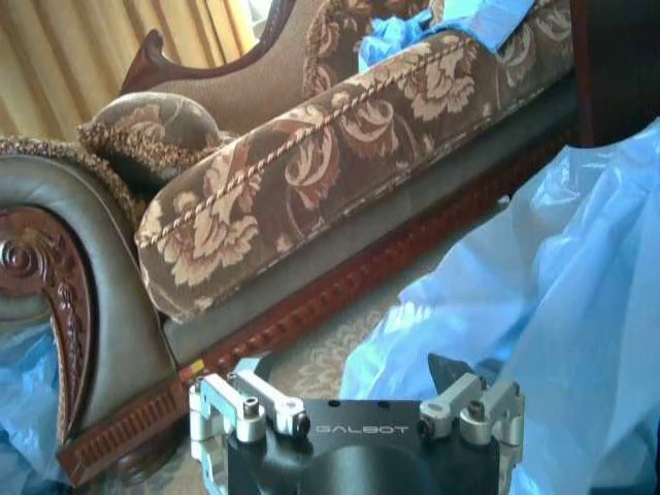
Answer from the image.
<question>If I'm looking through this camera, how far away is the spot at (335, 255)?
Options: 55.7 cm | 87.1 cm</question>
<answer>87.1 cm</answer>
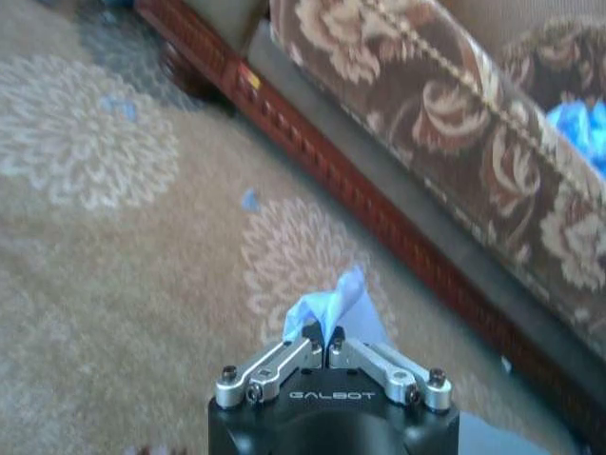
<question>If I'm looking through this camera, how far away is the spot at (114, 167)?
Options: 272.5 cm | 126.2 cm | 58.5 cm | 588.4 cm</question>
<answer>58.5 cm</answer>
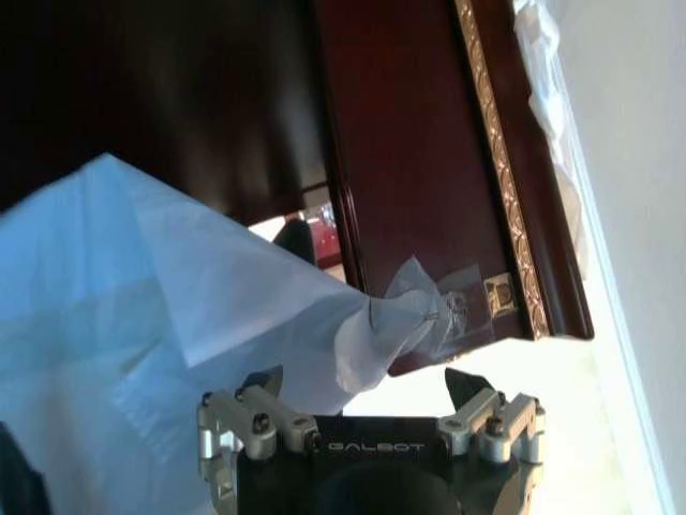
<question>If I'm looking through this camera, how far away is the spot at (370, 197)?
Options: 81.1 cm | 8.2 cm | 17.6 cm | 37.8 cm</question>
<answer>37.8 cm</answer>
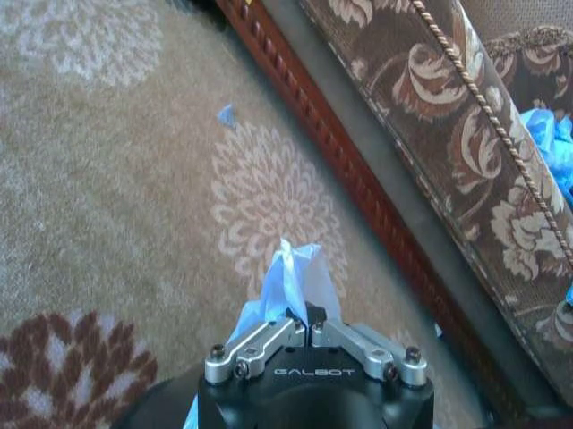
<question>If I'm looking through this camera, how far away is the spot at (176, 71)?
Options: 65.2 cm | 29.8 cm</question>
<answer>65.2 cm</answer>
